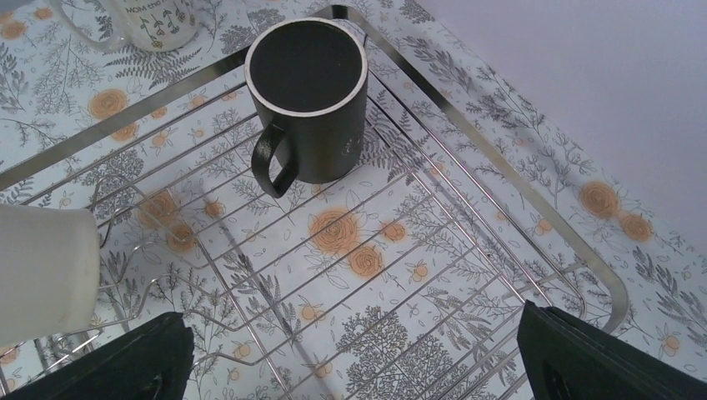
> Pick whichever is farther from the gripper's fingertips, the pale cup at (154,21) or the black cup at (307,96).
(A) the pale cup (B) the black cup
A
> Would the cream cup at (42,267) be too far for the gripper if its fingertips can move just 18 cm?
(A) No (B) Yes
B
